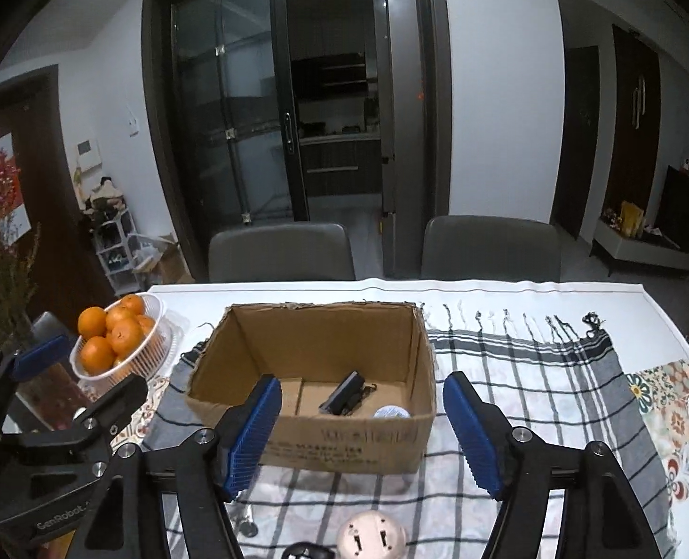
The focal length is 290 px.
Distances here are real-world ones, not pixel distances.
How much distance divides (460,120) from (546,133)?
454 millimetres

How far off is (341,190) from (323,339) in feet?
10.243

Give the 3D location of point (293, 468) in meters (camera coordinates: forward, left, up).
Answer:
(0.294, 0.065, -0.226)

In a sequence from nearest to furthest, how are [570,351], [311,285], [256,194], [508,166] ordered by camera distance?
1. [570,351]
2. [311,285]
3. [508,166]
4. [256,194]

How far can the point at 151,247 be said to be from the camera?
1461 mm

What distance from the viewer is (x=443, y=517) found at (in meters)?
0.227

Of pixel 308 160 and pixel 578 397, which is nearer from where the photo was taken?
pixel 578 397

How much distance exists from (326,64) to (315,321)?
132.43 inches

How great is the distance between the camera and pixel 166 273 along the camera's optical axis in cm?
153.4

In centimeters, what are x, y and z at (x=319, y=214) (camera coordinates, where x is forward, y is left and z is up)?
(306.4, 27.0, 69.6)

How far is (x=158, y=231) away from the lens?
61.54 inches

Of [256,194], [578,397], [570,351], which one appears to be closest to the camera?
[578,397]

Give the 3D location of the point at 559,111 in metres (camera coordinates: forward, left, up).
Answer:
(0.933, -1.012, 0.849)

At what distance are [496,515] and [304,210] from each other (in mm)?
1519

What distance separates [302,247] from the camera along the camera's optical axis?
0.653m

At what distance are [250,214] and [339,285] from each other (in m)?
1.177

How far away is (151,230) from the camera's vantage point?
1.562m

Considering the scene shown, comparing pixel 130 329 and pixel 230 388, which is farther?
pixel 130 329

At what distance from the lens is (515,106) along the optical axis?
98.8 cm

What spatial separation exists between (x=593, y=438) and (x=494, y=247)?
47.3 centimetres

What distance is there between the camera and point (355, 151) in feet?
9.845

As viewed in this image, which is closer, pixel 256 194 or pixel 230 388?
pixel 230 388

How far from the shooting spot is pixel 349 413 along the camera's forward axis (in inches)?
14.02
